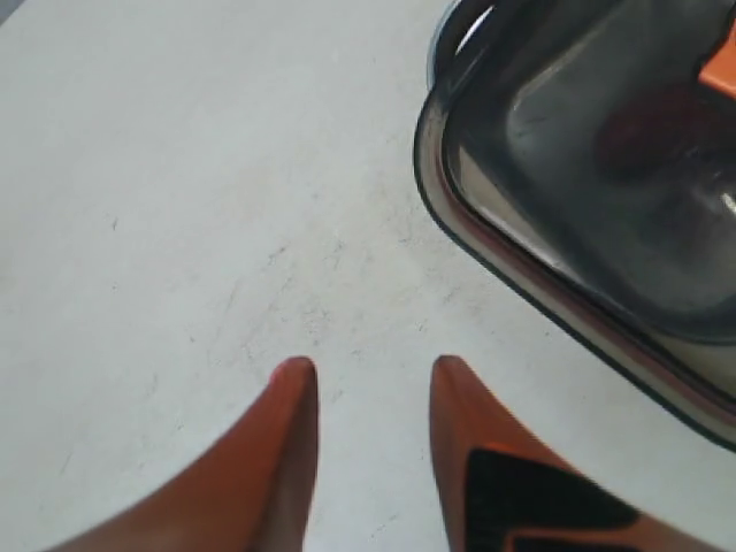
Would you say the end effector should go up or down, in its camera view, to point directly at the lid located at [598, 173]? up
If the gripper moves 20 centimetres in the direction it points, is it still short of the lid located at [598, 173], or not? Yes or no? no
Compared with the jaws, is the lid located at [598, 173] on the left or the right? right
